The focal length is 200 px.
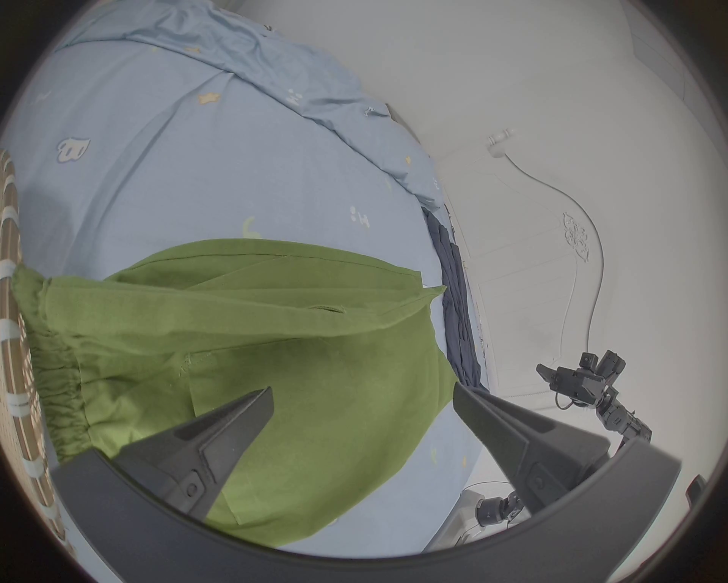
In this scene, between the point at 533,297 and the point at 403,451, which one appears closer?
the point at 403,451

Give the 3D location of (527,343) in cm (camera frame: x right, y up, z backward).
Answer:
(69.5, -21.9, -67.2)

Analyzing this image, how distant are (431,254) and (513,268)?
1.652 feet

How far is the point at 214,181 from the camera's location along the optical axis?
15.4cm

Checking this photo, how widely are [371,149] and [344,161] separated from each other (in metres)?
0.133

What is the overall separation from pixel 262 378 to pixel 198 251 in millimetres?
109

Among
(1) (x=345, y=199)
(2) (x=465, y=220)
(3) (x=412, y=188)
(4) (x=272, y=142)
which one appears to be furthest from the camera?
(2) (x=465, y=220)

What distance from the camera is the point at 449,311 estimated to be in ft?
1.681

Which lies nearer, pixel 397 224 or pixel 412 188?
pixel 397 224

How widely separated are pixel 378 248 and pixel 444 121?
158.9cm

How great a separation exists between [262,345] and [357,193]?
321 mm

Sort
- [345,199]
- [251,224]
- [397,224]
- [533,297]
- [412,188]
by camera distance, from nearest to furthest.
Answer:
[251,224]
[345,199]
[397,224]
[412,188]
[533,297]

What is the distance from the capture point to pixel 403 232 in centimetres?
45.3

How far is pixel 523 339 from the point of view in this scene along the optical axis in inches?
26.99

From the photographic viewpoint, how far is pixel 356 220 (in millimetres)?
321

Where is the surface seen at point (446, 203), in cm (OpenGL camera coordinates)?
(46.6, 49.9, -100.6)

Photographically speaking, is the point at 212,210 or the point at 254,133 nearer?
the point at 212,210

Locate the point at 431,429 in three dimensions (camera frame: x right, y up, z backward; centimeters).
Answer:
(12.9, -26.0, -31.6)

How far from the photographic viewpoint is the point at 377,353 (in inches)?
8.83

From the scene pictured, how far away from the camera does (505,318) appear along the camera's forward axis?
75.3cm

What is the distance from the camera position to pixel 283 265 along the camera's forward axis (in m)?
0.185

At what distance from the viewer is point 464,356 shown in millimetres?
516

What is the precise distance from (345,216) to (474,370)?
589mm
